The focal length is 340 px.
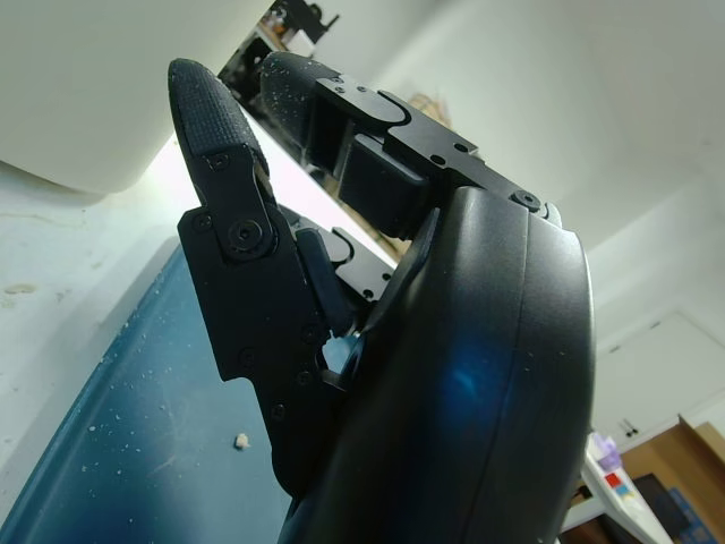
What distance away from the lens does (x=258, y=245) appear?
0.235ft

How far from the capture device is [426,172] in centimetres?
8.8

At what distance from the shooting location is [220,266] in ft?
0.234

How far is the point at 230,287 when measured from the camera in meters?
0.071
